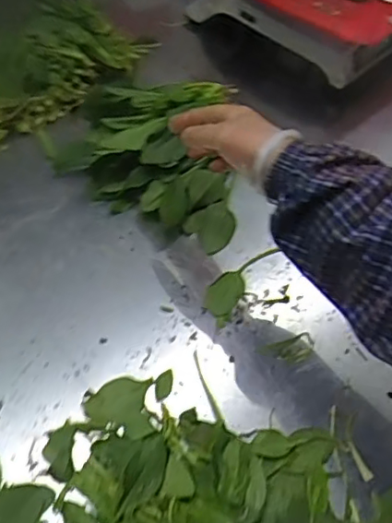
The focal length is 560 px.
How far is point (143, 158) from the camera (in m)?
0.67
